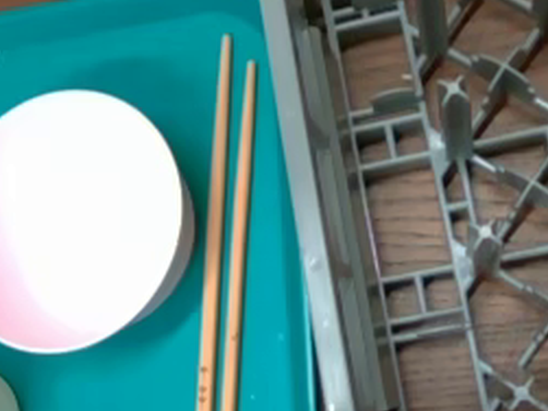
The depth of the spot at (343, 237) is 27 cm.
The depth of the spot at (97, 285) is 36 cm.
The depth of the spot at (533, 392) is 30 cm.
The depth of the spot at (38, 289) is 36 cm.
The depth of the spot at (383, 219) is 33 cm.
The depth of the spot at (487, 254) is 29 cm.
